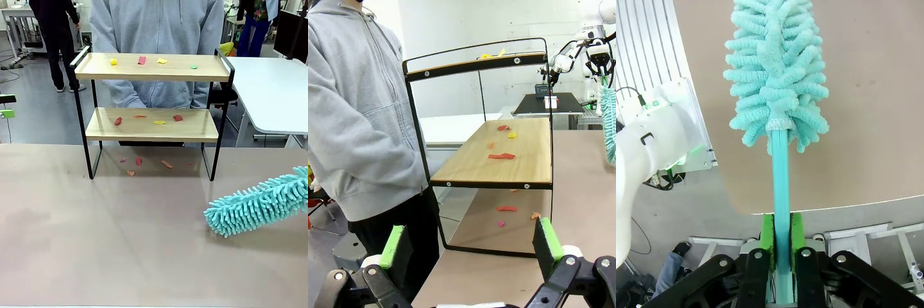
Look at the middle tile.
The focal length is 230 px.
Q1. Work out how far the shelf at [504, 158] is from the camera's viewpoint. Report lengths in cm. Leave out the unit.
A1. 42.7

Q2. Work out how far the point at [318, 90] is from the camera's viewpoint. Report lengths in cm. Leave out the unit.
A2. 37.1

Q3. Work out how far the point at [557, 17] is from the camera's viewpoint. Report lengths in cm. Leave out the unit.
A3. 289.6

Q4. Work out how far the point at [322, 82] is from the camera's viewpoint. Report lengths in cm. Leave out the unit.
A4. 38.0

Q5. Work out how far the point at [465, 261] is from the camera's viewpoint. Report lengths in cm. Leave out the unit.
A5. 40.5

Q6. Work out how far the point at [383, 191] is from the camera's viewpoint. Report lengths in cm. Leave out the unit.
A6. 50.0

